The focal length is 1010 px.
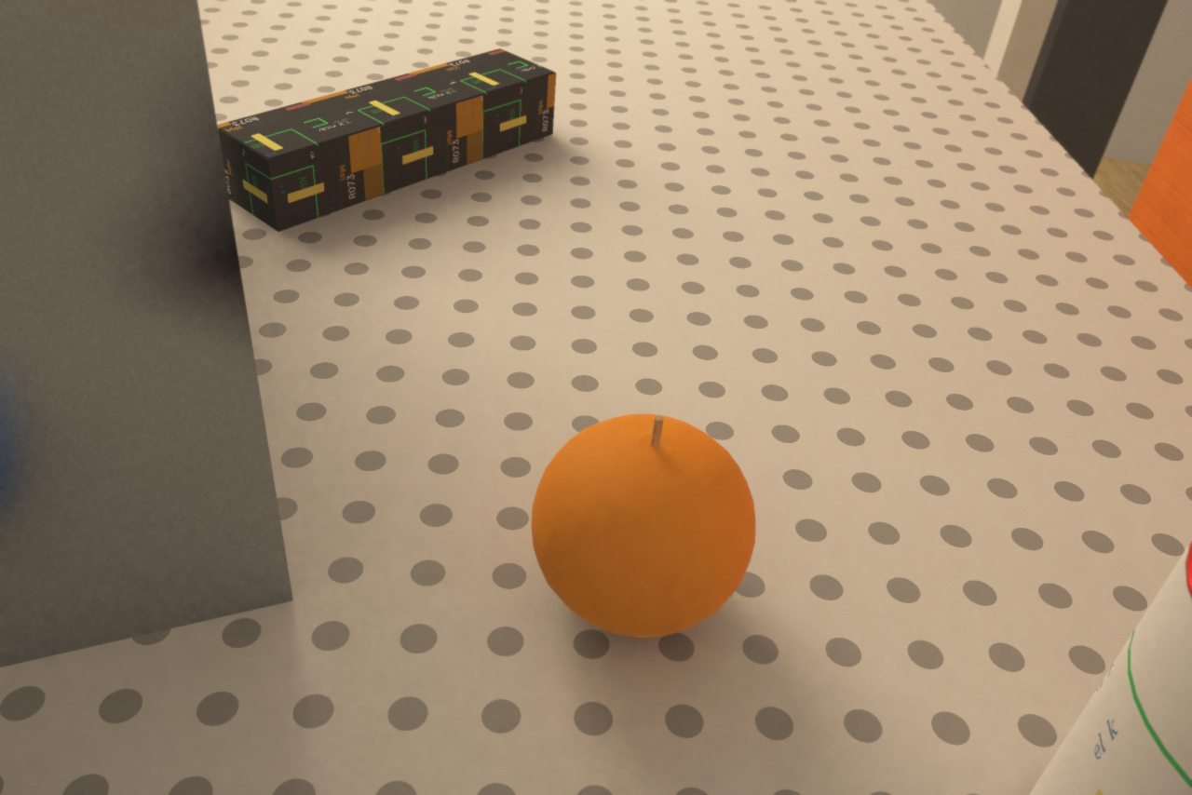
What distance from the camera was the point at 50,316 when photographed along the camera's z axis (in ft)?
0.740

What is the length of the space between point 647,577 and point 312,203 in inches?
11.78

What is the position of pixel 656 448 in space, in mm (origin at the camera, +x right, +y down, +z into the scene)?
(17, 14, 283)

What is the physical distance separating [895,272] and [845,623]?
234mm

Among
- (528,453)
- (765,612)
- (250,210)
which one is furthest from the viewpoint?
(250,210)

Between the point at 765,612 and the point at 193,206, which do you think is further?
the point at 765,612

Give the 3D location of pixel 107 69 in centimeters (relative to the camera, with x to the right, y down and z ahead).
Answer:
(-9.7, -6.5, 19.9)

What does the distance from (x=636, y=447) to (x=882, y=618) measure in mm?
106

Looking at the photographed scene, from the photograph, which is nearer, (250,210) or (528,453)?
(528,453)

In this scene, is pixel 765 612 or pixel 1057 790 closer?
pixel 1057 790

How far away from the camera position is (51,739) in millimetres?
266

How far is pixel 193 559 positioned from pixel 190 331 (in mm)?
77

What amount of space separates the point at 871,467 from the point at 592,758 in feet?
0.541

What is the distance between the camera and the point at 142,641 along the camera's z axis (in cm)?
29.2

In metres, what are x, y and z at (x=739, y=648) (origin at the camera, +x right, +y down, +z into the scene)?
(0.044, 0.077, 0.308)

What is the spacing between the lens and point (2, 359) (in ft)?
0.747

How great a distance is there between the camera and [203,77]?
207 mm

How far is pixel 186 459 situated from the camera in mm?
262

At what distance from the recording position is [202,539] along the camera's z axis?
0.280 metres

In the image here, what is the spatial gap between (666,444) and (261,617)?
13.3 cm

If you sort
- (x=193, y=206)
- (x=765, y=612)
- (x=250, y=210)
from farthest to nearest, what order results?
(x=250, y=210)
(x=765, y=612)
(x=193, y=206)

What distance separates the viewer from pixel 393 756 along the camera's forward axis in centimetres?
27.0

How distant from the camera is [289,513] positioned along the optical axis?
337 mm
